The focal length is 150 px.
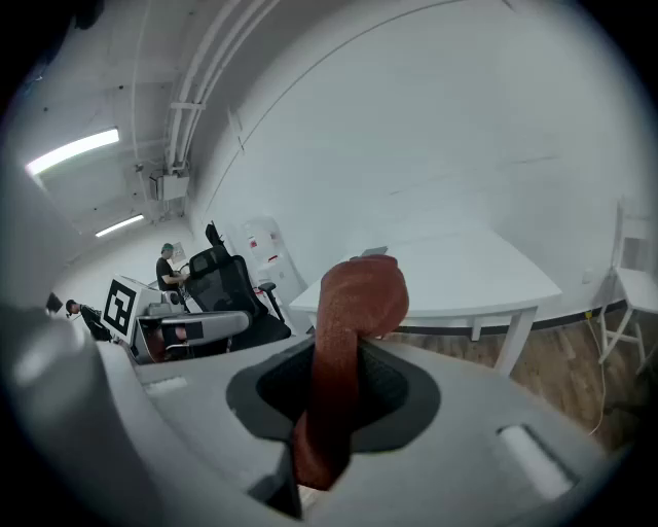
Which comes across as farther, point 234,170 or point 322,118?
point 234,170

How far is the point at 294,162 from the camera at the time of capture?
115.3 centimetres

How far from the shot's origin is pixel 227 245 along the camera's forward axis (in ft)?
7.76

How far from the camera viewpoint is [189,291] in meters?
1.01

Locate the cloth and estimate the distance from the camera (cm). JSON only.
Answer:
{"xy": [343, 341], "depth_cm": 9.0}

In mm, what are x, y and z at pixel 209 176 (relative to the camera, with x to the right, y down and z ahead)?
(-2036, -1423, 2034)

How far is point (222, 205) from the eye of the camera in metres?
2.06

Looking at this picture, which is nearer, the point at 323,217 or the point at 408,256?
the point at 408,256

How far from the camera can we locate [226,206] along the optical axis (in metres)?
2.00

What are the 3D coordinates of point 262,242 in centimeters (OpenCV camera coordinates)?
(-68.2, -18.8, 149.1)

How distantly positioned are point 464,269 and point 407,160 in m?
0.69

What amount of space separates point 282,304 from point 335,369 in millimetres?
1564

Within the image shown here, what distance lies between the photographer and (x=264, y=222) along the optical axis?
1521 mm

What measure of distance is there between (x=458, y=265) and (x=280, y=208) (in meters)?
1.46

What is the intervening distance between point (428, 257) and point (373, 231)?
18.59 inches

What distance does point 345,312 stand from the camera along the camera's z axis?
96 mm

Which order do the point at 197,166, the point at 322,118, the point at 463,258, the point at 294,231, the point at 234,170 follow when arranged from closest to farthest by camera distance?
1. the point at 463,258
2. the point at 322,118
3. the point at 294,231
4. the point at 234,170
5. the point at 197,166

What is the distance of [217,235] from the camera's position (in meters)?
2.08
